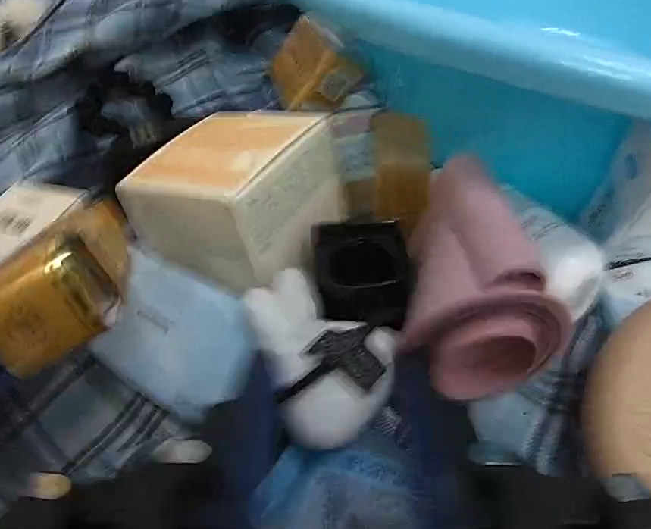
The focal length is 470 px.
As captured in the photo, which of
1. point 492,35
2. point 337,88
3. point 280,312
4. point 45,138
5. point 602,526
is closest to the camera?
point 602,526

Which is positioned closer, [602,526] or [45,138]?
[602,526]

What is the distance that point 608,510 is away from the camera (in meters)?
0.063

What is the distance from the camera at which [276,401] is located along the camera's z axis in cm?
11.7

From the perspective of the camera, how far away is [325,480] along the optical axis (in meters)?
0.106

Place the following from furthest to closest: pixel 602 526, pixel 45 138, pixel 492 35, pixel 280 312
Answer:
pixel 45 138 → pixel 280 312 → pixel 492 35 → pixel 602 526

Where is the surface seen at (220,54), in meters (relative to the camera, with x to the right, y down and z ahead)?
(-0.075, -0.148, 0.300)

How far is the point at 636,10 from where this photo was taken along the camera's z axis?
250mm

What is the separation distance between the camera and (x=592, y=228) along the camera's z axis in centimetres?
15.8

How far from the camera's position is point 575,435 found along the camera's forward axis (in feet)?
0.443

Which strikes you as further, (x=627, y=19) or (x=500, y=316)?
(x=627, y=19)

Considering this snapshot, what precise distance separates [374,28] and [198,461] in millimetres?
124

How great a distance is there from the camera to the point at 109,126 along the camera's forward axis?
0.218m

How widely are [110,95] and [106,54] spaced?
37 millimetres

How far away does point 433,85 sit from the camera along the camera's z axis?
15.2 cm

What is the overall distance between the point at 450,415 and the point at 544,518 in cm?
3.4

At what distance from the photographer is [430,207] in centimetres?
15.4

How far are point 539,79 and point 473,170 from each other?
45mm

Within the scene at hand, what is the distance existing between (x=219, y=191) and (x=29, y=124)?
232mm

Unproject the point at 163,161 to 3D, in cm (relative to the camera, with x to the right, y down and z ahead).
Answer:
(-5.9, -3.7, 15.9)

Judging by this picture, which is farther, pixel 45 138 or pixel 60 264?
pixel 45 138

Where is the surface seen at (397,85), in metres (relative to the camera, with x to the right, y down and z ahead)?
(0.028, -0.070, 0.172)

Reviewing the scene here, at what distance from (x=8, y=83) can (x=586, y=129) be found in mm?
331
